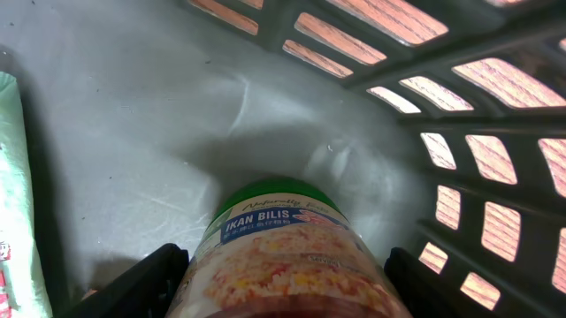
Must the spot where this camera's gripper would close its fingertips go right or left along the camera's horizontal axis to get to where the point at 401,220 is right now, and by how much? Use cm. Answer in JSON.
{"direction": "right", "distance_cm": 5.6}

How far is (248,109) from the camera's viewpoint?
0.123 metres

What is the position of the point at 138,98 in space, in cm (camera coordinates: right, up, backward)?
(-6.1, 2.6, -11.8)

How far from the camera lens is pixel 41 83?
0.113m

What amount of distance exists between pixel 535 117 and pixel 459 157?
0.038 meters

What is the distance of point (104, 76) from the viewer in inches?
4.54

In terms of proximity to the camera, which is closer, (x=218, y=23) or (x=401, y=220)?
(x=218, y=23)

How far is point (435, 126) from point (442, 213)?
0.129 ft

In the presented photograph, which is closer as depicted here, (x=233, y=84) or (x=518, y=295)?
(x=518, y=295)

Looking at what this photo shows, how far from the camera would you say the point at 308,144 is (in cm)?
12.8

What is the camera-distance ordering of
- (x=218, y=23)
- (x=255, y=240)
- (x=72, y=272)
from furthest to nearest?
(x=72, y=272) → (x=218, y=23) → (x=255, y=240)

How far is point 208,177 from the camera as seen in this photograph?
12.9 cm

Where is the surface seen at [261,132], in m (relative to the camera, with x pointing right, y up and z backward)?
(-0.010, 0.012, -0.126)

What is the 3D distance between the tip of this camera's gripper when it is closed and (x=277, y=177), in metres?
0.044

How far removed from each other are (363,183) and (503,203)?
0.178ft

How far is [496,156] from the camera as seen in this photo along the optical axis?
0.280 feet

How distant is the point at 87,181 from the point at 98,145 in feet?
0.057

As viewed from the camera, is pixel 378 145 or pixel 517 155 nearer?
pixel 517 155

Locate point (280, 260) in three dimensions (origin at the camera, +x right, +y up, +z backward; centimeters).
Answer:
(-0.1, -2.3, -6.6)

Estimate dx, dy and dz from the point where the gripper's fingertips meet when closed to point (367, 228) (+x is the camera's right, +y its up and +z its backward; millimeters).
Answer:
(41, 1, -43)

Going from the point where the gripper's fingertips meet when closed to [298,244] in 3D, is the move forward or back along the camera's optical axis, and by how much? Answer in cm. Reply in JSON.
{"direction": "back", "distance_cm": 2.4}

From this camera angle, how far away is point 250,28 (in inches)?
4.20

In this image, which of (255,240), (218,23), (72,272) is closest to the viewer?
(255,240)

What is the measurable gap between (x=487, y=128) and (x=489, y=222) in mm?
36

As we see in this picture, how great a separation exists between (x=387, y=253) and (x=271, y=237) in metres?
0.086

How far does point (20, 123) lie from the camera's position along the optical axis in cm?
11.0

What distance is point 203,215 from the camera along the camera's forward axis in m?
0.132
